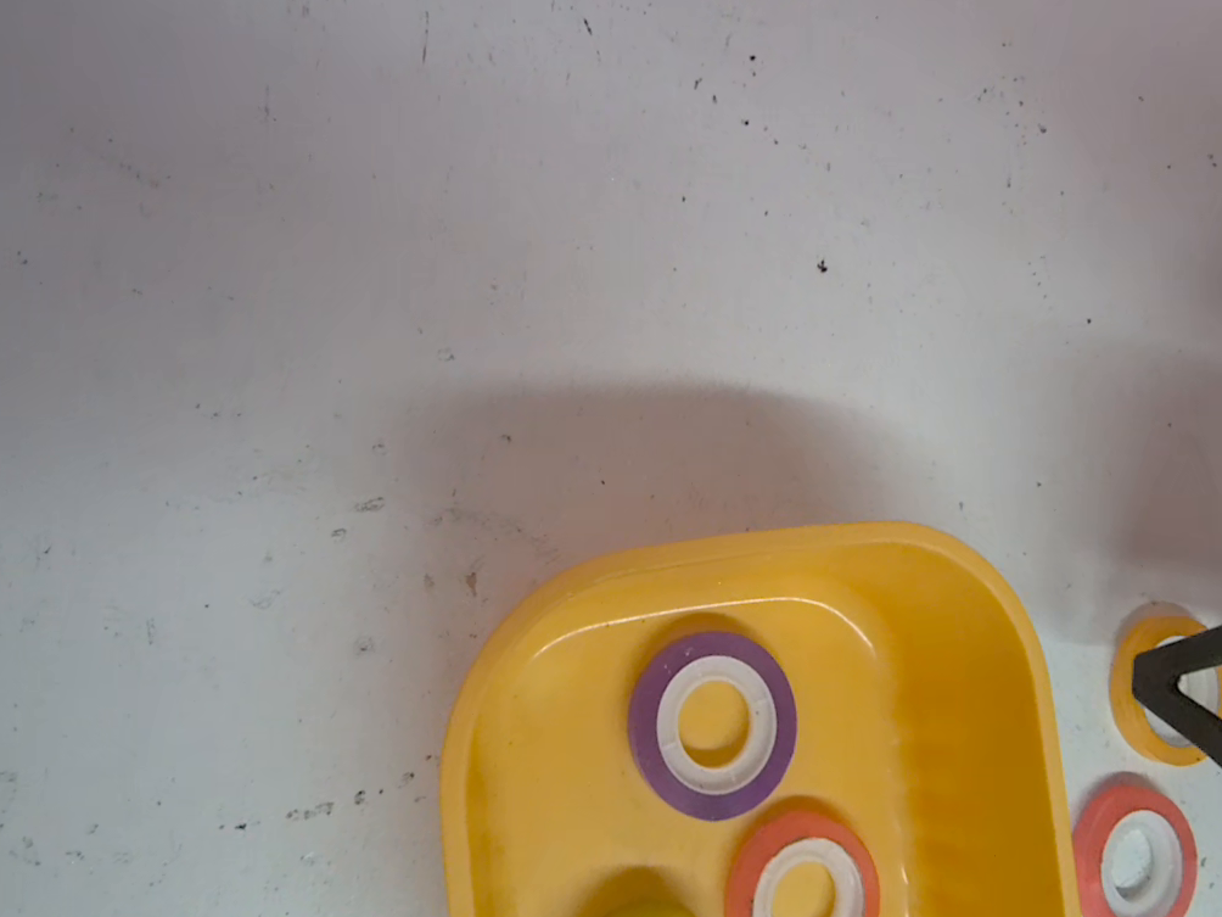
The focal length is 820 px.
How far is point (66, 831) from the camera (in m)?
0.210
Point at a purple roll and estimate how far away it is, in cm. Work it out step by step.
Pixel: (711, 793)
Edges: (637, 686), (789, 762)
Size in the image = sqrt((789 - 637)**2 + (762 - 686)**2) = 170 px
Physical size ~ 5.5 cm
Depth = focal length * physical size / size in the image = 820 * 5.5 / 170 = 26.5 cm
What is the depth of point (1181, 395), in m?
0.334
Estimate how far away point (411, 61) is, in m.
0.249
